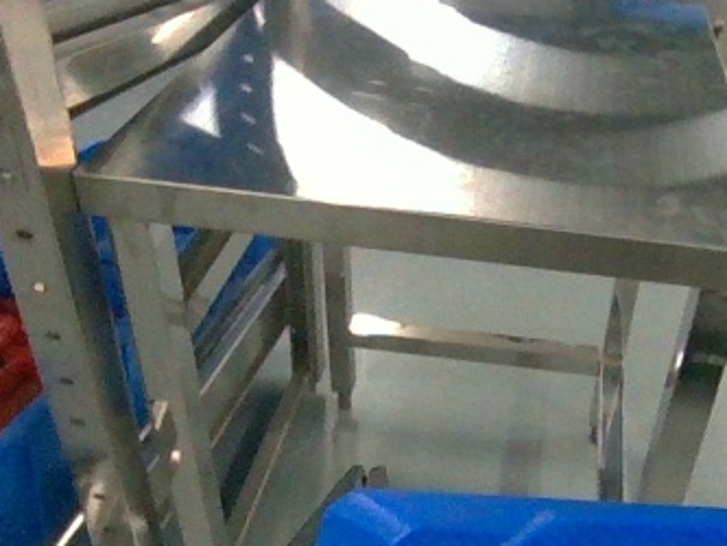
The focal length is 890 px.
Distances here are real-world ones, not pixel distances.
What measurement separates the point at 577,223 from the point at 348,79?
1.101 feet

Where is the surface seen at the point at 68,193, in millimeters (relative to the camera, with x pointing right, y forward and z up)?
(-219, 712, 60)

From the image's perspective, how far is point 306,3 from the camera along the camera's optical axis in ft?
3.602

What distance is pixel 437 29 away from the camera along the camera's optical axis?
1.026 metres

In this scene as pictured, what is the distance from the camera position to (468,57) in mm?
954

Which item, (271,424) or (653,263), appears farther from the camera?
(271,424)

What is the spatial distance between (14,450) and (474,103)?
54.5cm

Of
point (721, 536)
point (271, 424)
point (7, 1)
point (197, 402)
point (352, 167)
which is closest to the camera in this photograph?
point (721, 536)

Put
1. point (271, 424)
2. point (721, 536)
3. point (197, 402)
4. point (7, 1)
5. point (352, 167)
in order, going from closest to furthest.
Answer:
point (721, 536), point (7, 1), point (352, 167), point (197, 402), point (271, 424)

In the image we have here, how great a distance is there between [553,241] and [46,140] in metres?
0.373

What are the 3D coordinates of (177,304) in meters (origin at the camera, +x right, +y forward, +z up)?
(-0.158, 0.801, -0.028)

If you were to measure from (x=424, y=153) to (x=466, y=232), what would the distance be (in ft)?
0.382

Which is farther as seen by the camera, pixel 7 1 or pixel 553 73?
pixel 553 73

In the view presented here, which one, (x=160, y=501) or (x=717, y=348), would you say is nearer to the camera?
(x=717, y=348)

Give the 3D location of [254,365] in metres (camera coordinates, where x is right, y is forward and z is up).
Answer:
(-0.166, 1.424, -0.147)

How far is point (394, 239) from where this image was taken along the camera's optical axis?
2.234 feet

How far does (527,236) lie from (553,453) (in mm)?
961

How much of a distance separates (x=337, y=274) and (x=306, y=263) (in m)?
0.056

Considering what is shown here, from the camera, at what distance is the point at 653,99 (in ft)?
2.840

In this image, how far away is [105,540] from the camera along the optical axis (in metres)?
0.923

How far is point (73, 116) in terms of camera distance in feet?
2.484

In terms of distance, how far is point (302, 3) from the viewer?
1.097 m

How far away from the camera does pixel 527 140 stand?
2.565ft
